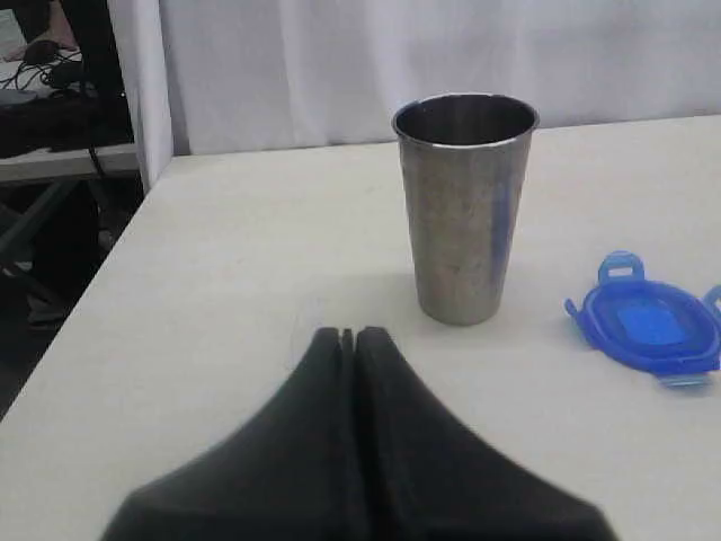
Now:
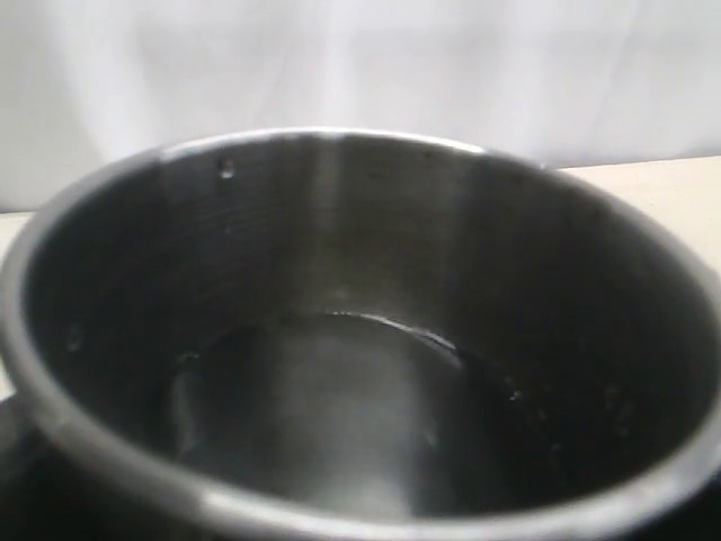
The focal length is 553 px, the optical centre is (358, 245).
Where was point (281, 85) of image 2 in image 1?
[488, 70]
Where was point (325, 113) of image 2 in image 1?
[515, 85]
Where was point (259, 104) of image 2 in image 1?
[475, 82]
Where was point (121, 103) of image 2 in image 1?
[401, 87]
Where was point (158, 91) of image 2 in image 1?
[420, 80]
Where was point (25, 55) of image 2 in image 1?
[359, 66]
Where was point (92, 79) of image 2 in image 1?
[388, 76]
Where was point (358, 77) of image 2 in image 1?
[538, 61]
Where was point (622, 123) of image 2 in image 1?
out of view
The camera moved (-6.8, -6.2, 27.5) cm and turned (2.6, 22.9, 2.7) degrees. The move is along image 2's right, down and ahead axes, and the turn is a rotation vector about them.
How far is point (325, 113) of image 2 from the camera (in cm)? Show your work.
Match in image 1: (515, 85)
Lens distortion: small
Corrected for the turn = (515, 85) rotated by (-2.6, -22.9, -2.7) degrees = (282, 114)
Parallax in x = 282 - 325 = -43 px
Pixels from centre = 282 - 358 = -76 px
Depth = (focal length * move right - pixels from centre * move ahead) / parallax = (553 * (-6.8) - (-76) * 27.5) / (-43) = (-3760.4 - (-2090)) / (-43) = -1670.4 / (-43) = 38.8 cm
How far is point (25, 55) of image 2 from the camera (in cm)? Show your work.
Match in image 1: (359, 66)
Lens distortion: small
Corrected for the turn = (359, 66) rotated by (-2.6, -22.9, -2.7) degrees = (118, 85)
Parallax in x = 118 - 25 = 93 px
Pixels from centre = 118 - 358 = -240 px
Depth = (focal length * move right - pixels from centre * move ahead) / parallax = (553 * (-6.8) - (-240) * 27.5) / 93 = (-3760.4 - (-6600)) / 93 = 2839.6 / 93 = 30.5 cm
